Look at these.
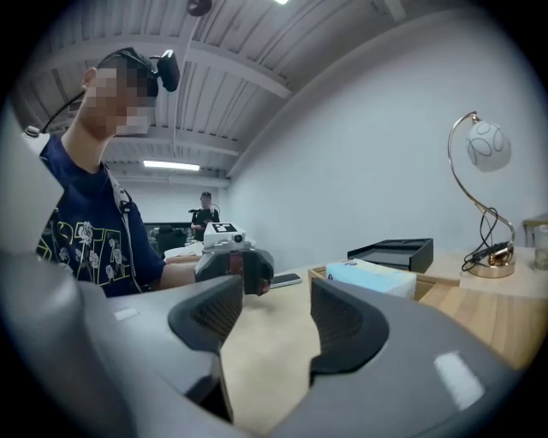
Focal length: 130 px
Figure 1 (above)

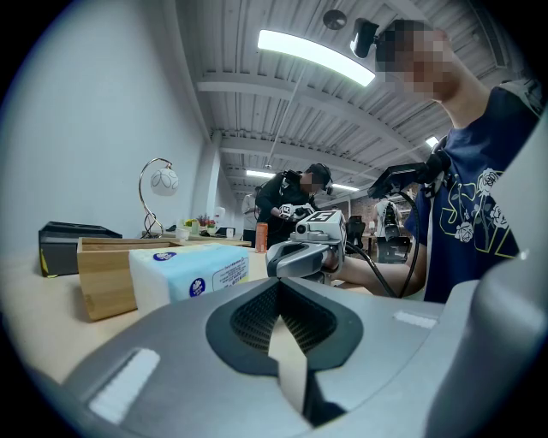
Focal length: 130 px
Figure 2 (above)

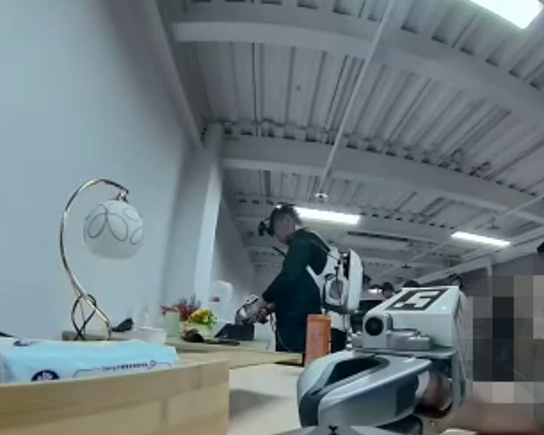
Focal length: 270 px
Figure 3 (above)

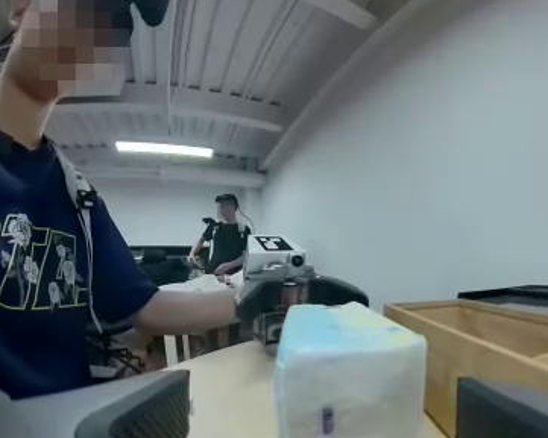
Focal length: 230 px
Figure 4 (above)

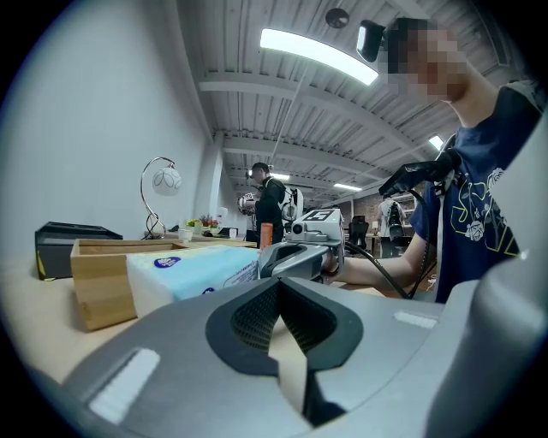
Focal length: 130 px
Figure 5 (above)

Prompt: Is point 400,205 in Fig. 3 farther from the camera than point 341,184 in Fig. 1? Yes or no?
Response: Yes

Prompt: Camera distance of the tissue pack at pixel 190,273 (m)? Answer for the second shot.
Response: 0.09

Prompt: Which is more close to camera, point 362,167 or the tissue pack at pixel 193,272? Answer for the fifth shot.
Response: tissue pack at pixel 193,272

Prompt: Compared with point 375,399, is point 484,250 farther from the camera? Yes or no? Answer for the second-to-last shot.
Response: Yes

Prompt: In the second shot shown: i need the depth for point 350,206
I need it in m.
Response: 4.66

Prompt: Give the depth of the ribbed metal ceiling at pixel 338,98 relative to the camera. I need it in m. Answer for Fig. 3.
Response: 2.65

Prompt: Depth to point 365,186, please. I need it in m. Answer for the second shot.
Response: 4.34

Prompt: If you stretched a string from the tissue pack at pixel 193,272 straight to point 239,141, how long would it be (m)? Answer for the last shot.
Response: 3.35

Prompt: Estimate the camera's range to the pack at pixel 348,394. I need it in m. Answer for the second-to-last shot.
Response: 0.08

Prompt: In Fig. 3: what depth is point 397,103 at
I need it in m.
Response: 2.54

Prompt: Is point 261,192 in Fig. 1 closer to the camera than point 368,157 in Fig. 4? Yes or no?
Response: No

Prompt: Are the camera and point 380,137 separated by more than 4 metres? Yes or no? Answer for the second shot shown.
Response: No

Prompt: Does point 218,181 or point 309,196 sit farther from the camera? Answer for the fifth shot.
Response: point 309,196

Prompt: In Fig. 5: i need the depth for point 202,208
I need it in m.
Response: 2.29

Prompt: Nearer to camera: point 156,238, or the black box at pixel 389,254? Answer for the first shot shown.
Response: black box at pixel 389,254

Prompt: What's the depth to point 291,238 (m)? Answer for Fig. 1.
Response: 1.71

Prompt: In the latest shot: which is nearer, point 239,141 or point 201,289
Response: point 201,289

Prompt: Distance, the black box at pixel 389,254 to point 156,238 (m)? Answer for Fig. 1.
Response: 3.43

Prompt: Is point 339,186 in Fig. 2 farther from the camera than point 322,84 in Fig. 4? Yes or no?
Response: Yes

